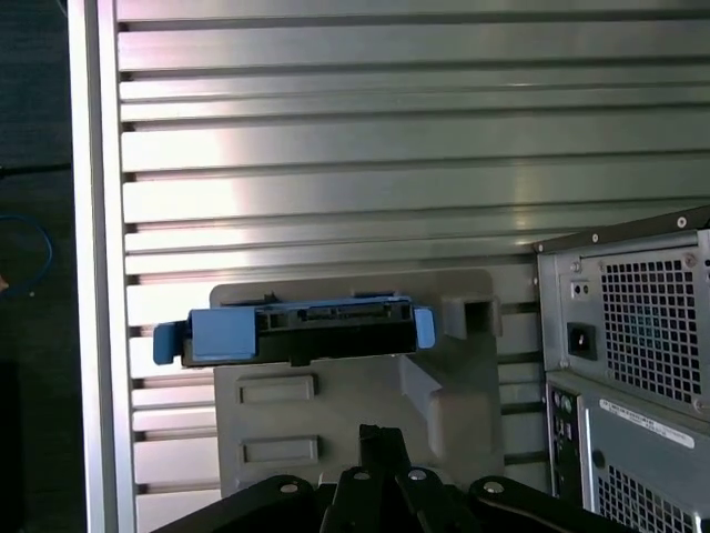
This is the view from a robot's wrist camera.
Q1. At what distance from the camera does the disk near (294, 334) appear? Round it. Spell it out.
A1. nineteen centimetres

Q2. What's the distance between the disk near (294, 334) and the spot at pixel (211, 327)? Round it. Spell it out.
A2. three centimetres

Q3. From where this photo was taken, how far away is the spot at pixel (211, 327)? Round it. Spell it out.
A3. eighteen centimetres

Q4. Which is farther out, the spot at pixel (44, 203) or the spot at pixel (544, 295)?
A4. the spot at pixel (44, 203)

